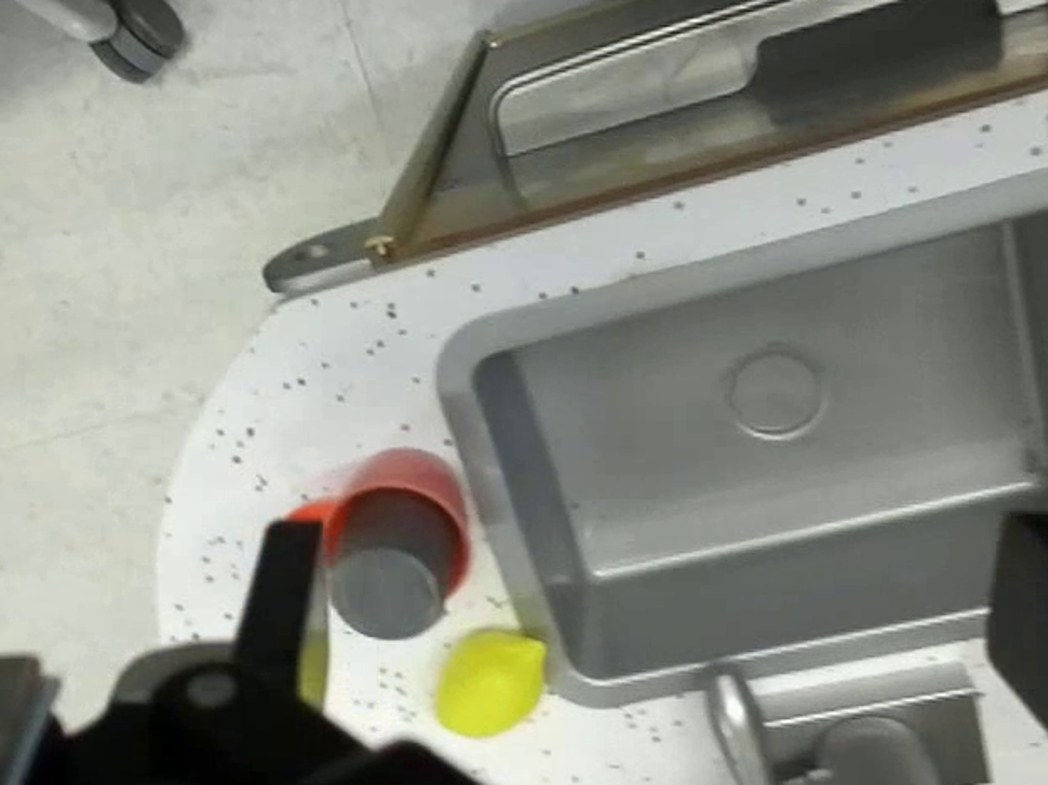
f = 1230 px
the drain aperture needed ... 4.1 cm.
the drain camera depth ... 53.0 cm.
width of the lemon ... 4.6 cm.
estimated depth of the lemon ... 50.2 cm.
the grey sink observed depth ... 52.3 cm.
